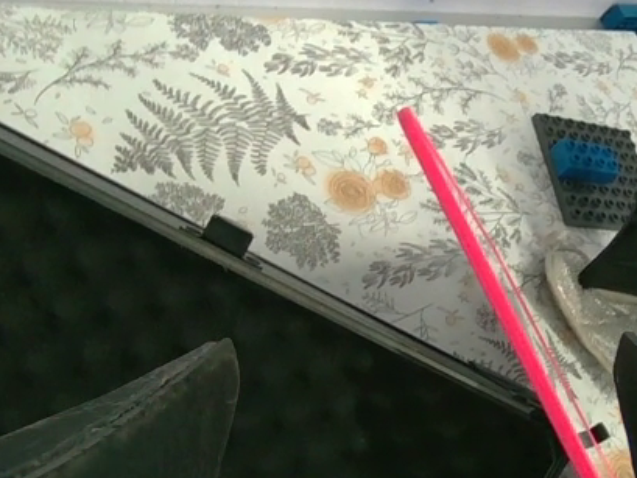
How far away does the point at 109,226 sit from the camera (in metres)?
0.267

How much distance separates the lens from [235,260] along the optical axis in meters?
0.258

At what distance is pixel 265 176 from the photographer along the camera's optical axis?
1.689 ft

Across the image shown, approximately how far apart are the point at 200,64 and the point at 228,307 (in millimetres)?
323

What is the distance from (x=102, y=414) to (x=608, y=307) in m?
0.522

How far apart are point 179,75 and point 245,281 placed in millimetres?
310

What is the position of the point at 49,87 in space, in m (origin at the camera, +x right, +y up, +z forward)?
(-0.178, 0.101, 0.493)

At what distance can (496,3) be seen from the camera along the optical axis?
73.4cm

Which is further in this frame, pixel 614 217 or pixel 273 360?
pixel 614 217

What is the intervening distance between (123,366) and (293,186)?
263 mm

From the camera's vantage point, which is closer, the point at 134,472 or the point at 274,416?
the point at 134,472

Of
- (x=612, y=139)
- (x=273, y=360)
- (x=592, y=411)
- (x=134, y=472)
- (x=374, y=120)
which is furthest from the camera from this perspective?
(x=612, y=139)

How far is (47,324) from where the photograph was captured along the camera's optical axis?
27.5cm

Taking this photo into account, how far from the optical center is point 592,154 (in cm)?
62.3

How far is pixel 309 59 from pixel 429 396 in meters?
0.385

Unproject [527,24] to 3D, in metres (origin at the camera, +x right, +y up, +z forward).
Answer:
(0.246, 0.254, 0.770)

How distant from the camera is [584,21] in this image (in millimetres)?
825

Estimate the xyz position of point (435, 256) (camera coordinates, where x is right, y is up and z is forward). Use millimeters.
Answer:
(94, -14, 530)

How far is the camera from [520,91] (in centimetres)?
67.6

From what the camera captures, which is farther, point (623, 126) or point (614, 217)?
point (623, 126)

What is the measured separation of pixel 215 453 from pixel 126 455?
0.041 m

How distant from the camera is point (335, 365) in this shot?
0.910 ft

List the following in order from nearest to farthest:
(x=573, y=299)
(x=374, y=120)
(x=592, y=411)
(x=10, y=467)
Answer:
1. (x=10, y=467)
2. (x=592, y=411)
3. (x=573, y=299)
4. (x=374, y=120)
